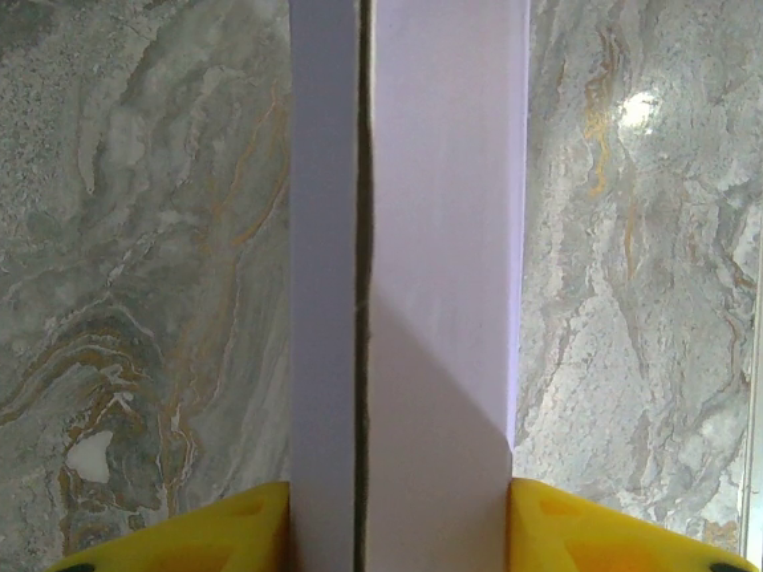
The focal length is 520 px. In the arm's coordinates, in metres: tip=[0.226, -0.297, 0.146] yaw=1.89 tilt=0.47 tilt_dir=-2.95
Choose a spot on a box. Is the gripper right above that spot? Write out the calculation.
Box: at (423, 264)
Spot straight below the gripper: (397, 515)
Gap right in the image ≈ 0.002 m
Gap up in the image ≈ 0.042 m
Image right, in the arm's axes = (cos(yaw), sin(yaw)) = (cos(1.89), sin(1.89)) = (-0.314, 0.949)
Image up, in the arm's axes = (-sin(yaw), cos(yaw)) = (-0.949, -0.314)
Move = gap right × image right + gap up × image up = 0.002 × (-0.314, 0.949) + 0.042 × (-0.949, -0.314) = (-0.040, -0.011) m
Target = tip + move = (0.226, -0.297) + (-0.040, -0.011) = (0.186, -0.308) m
Distance to move = √((-0.040)² + (-0.011)²) = 0.041 m
Lined up (within 0.02 m)? 0.041 ≥ 0.02, so no
